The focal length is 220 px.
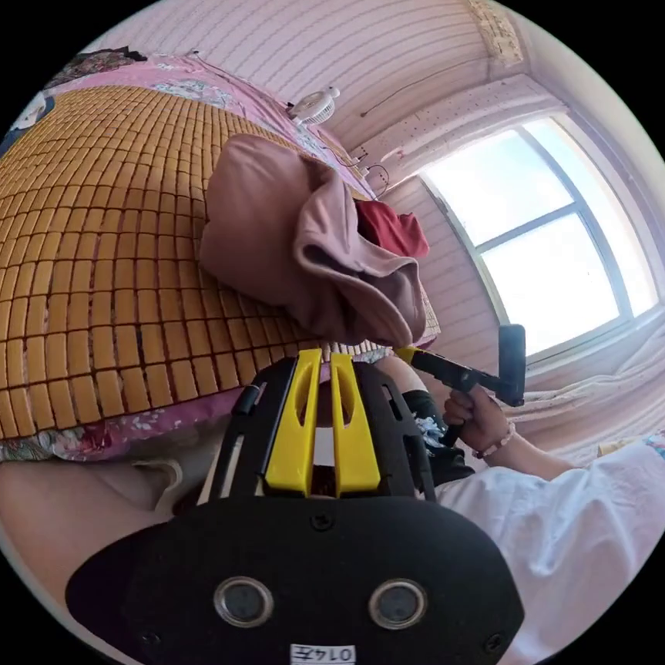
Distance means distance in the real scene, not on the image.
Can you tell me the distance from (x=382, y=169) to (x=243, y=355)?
2.341 metres

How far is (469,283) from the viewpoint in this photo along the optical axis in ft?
5.378

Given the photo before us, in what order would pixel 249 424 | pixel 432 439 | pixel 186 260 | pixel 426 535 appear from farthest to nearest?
pixel 432 439 → pixel 186 260 → pixel 249 424 → pixel 426 535

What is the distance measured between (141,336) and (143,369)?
1.44 inches

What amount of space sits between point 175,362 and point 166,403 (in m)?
0.046

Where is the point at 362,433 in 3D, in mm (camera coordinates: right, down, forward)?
(11, 37, 73)

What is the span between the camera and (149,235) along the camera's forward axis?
0.212 m

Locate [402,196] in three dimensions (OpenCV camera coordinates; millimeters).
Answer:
(698, -1368, 1885)

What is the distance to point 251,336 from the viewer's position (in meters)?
0.285

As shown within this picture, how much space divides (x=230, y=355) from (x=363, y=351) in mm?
292

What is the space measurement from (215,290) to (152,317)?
0.094 metres

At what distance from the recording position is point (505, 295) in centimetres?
155.3

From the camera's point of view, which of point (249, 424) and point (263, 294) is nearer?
point (249, 424)

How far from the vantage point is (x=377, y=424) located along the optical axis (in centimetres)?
7.6

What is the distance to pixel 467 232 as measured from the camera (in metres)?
1.680

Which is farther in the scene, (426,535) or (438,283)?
(438,283)

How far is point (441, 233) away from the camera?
5.718 ft

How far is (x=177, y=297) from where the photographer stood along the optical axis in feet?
0.735

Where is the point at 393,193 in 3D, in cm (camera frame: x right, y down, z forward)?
(61.8, -143.4, 192.5)

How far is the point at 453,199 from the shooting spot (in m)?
1.709

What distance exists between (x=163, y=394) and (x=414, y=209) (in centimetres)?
230.8

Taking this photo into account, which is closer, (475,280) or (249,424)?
(249,424)

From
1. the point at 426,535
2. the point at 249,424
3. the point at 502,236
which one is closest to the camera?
the point at 426,535
